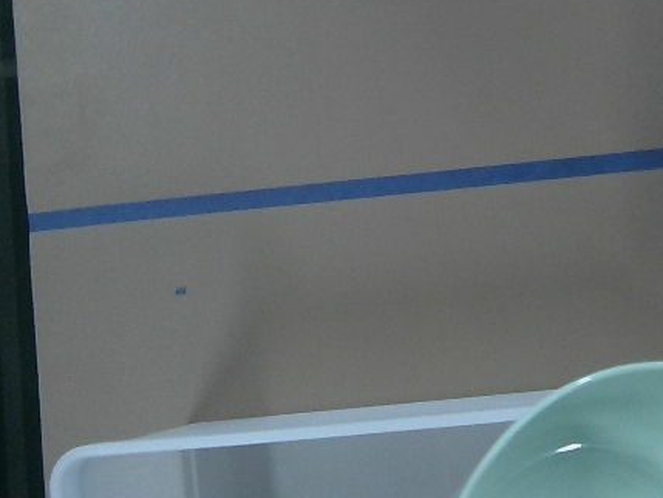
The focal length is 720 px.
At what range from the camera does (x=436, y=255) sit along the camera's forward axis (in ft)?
1.162

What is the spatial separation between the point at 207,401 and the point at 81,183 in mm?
132

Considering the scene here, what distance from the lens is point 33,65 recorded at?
39.3 cm

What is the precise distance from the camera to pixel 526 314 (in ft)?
1.133

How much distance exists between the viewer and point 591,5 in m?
0.352

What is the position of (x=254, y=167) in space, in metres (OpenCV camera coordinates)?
(-0.039, -0.042, 0.371)

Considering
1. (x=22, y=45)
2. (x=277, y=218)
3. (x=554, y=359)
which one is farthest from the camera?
(x=22, y=45)

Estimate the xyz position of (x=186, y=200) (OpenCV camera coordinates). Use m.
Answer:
(-0.074, -0.025, 0.375)

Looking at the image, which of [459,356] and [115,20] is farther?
[115,20]

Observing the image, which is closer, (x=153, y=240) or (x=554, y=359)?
(x=554, y=359)

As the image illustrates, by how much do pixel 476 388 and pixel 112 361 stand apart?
18.5cm

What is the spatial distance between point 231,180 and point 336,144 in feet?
0.187

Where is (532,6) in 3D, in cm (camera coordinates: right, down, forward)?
(10.1, -12.1, 35.6)

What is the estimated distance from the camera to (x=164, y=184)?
37.8 cm

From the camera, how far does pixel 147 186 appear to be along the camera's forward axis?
0.379 meters

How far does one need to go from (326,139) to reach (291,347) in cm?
10.6

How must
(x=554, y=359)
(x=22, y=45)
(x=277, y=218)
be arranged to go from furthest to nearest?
(x=22, y=45) → (x=277, y=218) → (x=554, y=359)

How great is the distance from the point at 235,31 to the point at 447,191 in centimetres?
13.8

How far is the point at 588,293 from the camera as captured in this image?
342mm

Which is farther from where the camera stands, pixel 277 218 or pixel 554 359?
pixel 277 218

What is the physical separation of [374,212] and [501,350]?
0.302 feet

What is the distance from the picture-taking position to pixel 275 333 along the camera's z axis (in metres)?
0.363

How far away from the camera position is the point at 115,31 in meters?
0.388
